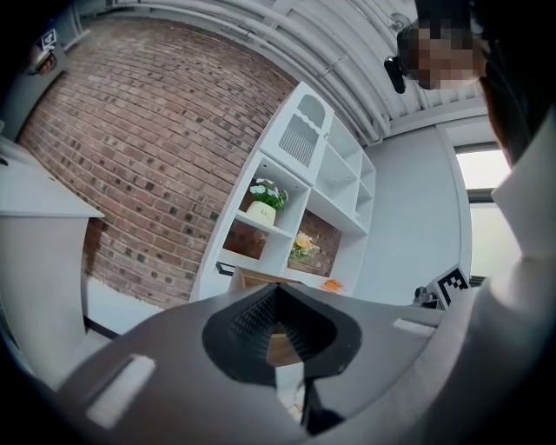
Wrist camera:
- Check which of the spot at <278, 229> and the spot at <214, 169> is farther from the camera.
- the spot at <214, 169>
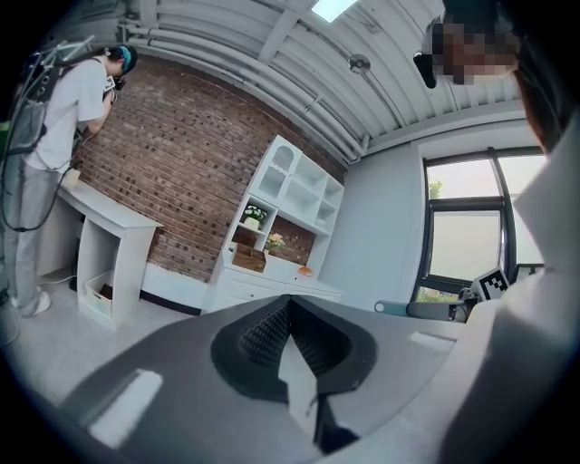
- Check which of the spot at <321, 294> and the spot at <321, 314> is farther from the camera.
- the spot at <321, 294>
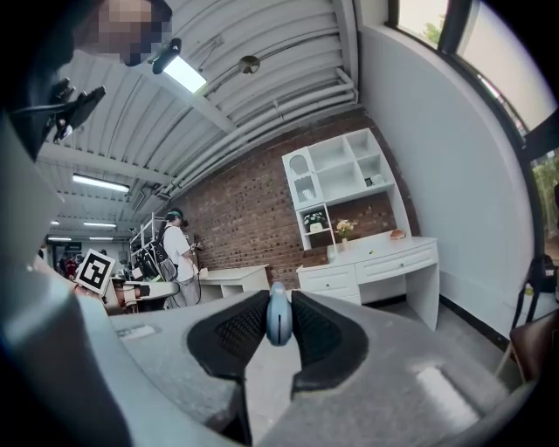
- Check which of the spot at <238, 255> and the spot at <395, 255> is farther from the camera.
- the spot at <238, 255>
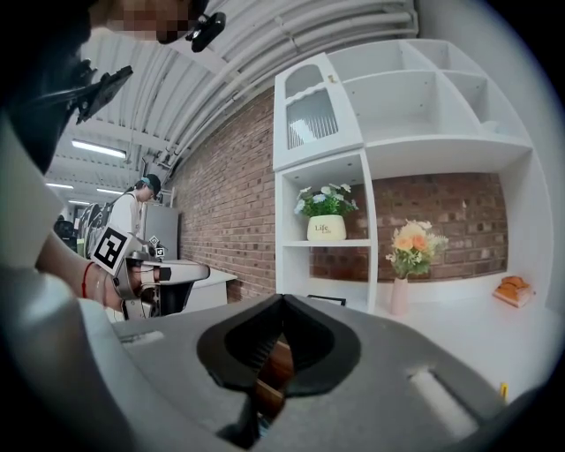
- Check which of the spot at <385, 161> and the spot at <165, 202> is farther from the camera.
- the spot at <165, 202>
